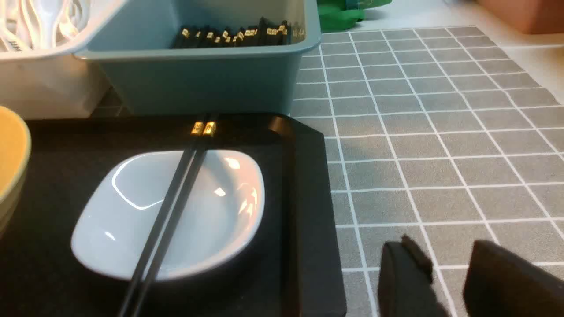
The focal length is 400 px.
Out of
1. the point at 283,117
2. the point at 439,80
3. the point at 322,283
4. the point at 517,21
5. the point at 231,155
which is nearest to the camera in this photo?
the point at 322,283

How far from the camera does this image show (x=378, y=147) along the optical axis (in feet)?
1.297

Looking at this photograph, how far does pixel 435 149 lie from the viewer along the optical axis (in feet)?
1.285

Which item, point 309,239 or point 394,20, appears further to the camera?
point 394,20

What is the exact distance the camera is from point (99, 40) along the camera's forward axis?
0.397 meters

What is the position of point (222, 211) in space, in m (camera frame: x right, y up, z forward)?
(-0.053, -0.036, 0.315)

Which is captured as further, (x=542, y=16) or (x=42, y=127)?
(x=542, y=16)

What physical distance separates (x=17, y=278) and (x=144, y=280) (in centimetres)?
11.4

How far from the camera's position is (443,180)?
0.355 meters

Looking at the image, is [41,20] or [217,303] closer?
[217,303]

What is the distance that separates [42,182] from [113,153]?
64 mm

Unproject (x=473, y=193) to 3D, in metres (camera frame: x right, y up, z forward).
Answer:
(0.156, -0.024, 0.342)

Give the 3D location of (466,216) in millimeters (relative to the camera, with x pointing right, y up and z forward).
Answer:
(142, -41, 322)

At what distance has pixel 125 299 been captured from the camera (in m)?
0.233

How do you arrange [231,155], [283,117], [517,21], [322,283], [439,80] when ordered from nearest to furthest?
[322,283] → [231,155] → [283,117] → [439,80] → [517,21]

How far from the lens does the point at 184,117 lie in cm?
41.9

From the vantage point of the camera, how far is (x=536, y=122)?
424 mm

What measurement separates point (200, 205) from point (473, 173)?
24.2cm

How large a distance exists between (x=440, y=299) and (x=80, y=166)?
0.327 m

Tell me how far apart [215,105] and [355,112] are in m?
0.154

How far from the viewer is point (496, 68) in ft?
1.700

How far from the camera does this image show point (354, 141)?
1.328 ft

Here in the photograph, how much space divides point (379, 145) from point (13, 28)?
0.412 meters
